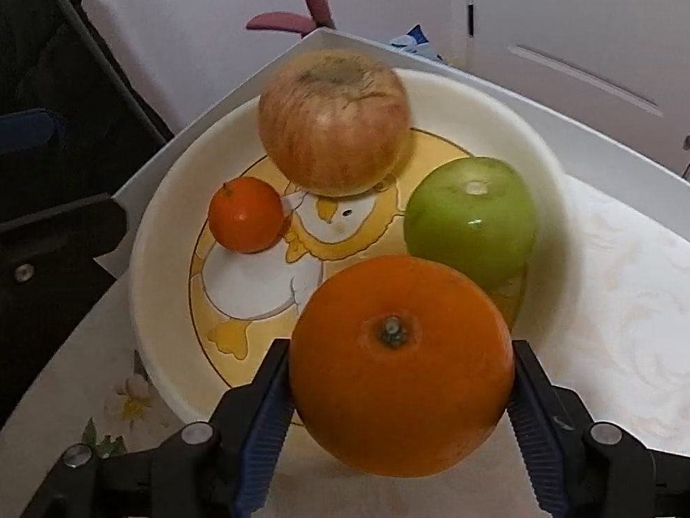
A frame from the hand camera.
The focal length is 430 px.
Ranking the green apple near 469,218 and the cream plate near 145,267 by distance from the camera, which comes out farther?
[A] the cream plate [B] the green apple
[A]
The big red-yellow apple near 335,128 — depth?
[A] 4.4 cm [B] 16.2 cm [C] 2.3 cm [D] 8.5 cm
[B]
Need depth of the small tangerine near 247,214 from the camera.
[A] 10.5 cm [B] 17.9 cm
[B]
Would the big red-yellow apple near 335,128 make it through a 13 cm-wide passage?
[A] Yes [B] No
[A]
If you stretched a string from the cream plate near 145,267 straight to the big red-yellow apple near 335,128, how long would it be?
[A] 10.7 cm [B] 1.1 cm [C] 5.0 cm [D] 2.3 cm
[A]
